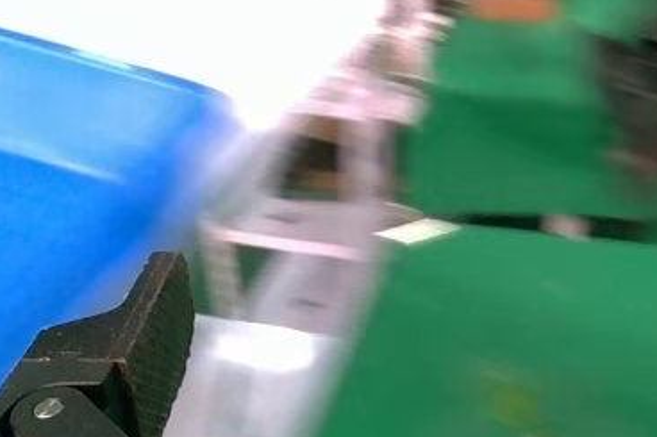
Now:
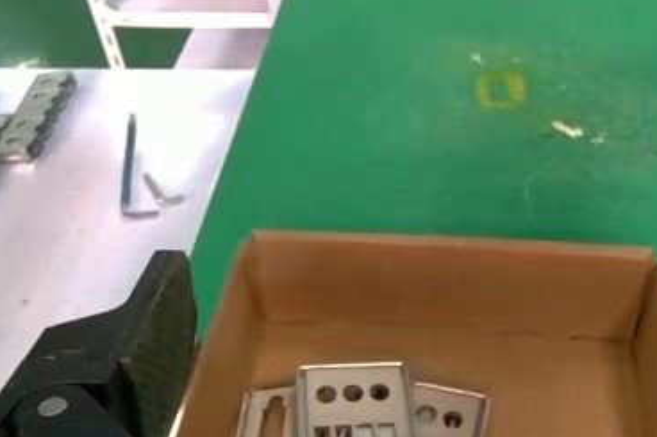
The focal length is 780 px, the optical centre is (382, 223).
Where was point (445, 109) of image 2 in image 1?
[468, 419]
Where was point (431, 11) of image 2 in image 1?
[471, 331]
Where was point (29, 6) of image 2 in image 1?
hidden
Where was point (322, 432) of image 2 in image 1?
out of view
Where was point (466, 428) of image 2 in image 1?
out of view
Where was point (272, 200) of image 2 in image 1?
out of view
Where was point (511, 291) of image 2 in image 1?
out of view
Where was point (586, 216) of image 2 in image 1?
out of view
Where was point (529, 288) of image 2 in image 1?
out of view
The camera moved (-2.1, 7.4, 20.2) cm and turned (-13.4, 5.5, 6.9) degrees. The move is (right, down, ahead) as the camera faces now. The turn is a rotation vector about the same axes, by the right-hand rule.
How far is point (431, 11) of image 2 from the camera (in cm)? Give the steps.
Match in image 1: (471, 331)
Lens distortion: small
With the camera's turn undone = (471, 331) rotated by (13.4, -5.5, -6.9) degrees = (397, 141)
Shift in y = 141 - 11 = 130 px
Pixels from centre = 141 - 223 = -82 px
Depth = (focal length · move down - pixels from centre · move ahead) / shift = (780 · 7.4 - (-82) · 20.2) / 130 = (5772 - (-1656.4)) / 130 = 7428.4 / 130 = 57.1 cm
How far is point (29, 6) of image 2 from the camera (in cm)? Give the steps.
Match in image 1: hidden, so can't triangulate
Depth ≈ 217.7 cm
